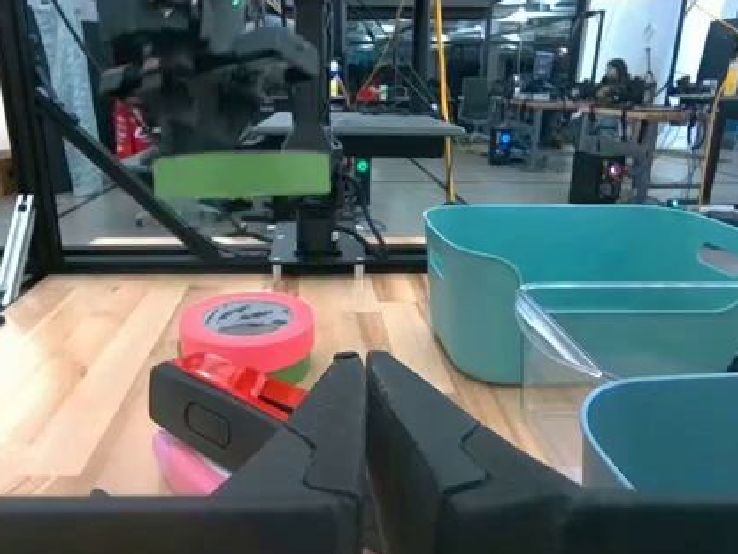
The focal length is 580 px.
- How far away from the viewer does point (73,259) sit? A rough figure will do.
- 0.75m
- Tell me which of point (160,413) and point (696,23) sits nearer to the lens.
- Point (160,413)
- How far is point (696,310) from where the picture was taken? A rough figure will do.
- 0.48m
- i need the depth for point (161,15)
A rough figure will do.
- 0.36m
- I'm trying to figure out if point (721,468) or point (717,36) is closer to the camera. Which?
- Point (721,468)
